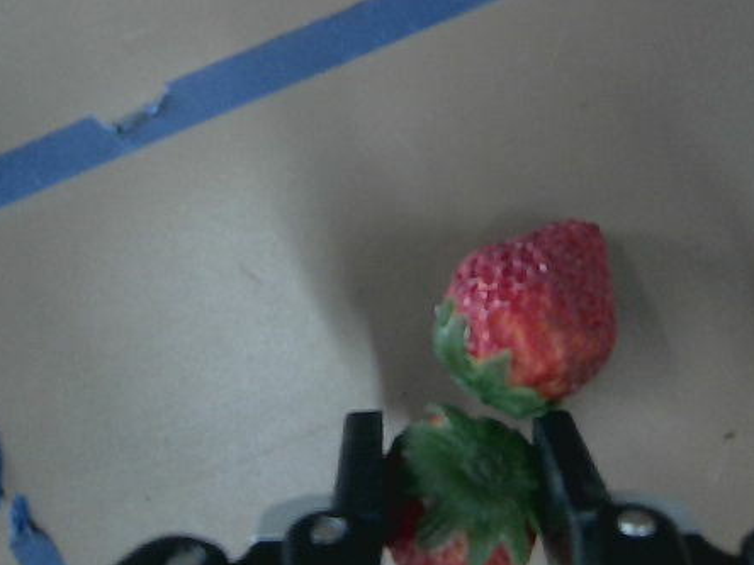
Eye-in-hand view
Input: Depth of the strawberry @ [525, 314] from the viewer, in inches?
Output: 5.6 in
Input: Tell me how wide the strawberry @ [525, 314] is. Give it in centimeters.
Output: 3.5 cm
